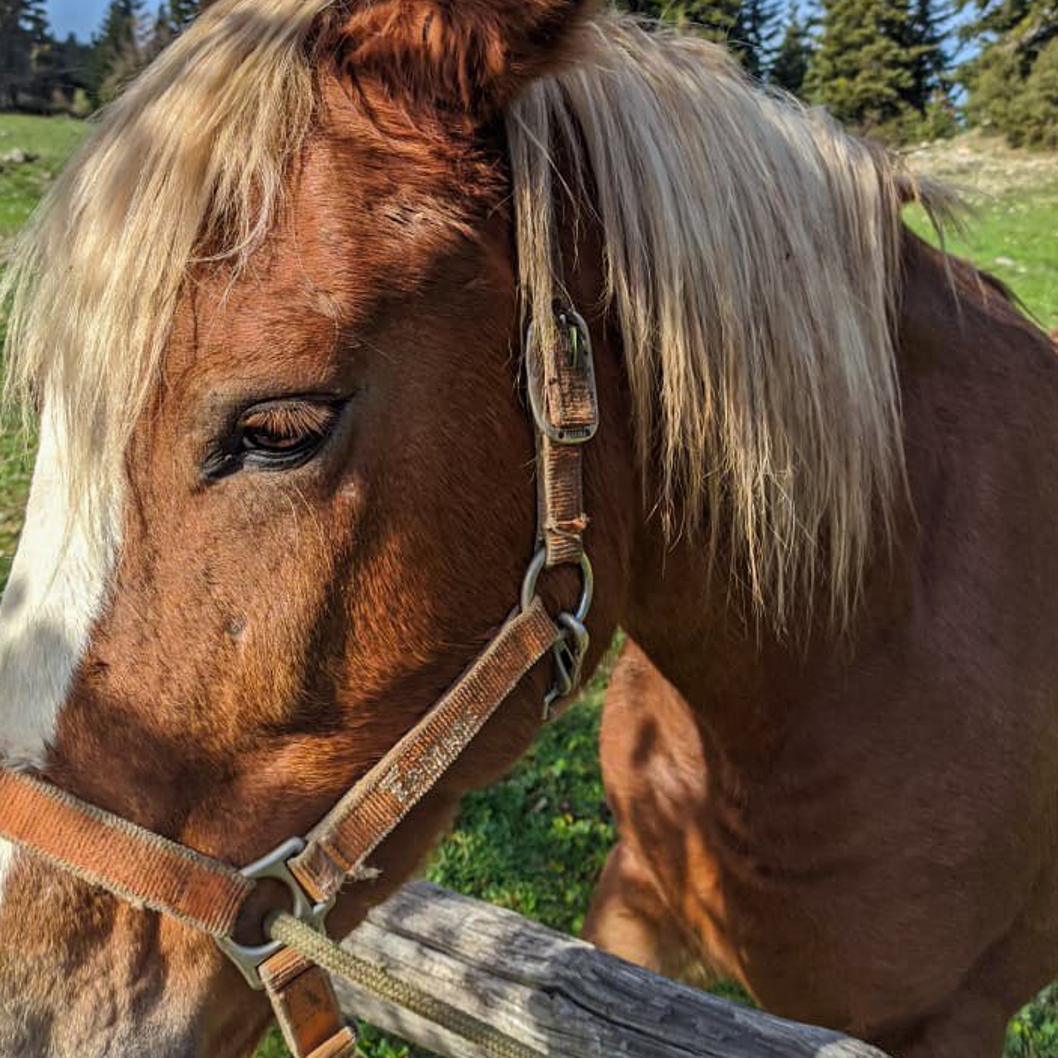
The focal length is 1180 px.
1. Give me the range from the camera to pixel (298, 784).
Around 476 millimetres.
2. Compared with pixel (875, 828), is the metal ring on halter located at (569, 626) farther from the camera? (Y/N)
N.
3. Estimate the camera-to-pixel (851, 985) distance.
Around 633 millimetres.
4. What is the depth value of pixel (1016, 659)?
Around 642 millimetres.
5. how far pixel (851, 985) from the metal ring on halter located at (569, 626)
Around 296 millimetres.
